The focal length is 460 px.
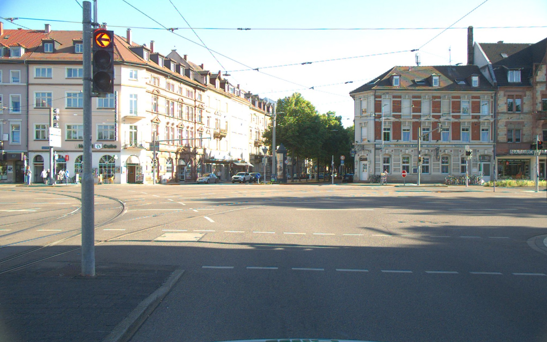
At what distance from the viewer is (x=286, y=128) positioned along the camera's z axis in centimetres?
6811

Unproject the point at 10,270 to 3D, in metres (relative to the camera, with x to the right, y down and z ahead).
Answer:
(-3.78, 1.37, 6.50)

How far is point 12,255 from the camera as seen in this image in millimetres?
7586

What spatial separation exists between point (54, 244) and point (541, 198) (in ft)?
75.9

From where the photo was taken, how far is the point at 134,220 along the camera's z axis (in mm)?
12715

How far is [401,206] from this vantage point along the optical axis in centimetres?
1836

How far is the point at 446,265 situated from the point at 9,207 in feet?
51.3

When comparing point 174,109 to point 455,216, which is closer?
point 455,216

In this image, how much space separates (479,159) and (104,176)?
46918 mm

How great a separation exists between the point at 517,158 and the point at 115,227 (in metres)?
58.4

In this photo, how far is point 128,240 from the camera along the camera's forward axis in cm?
908

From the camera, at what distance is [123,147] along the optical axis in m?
57.1

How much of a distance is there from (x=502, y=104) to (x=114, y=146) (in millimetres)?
49027

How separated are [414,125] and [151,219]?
50.3 meters

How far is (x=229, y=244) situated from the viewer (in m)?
8.96

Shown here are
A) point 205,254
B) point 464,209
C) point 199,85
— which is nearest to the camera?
point 205,254

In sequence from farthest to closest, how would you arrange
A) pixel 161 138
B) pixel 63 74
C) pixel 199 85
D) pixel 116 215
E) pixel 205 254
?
1. pixel 199 85
2. pixel 161 138
3. pixel 63 74
4. pixel 116 215
5. pixel 205 254

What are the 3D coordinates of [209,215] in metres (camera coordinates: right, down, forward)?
(-2.10, 1.39, 14.17)

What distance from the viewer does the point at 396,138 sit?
57.9m

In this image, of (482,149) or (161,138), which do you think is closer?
(482,149)

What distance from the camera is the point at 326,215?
14817 millimetres

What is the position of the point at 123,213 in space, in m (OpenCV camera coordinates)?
(-4.98, 1.37, 14.80)

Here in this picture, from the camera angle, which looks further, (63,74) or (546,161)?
(546,161)
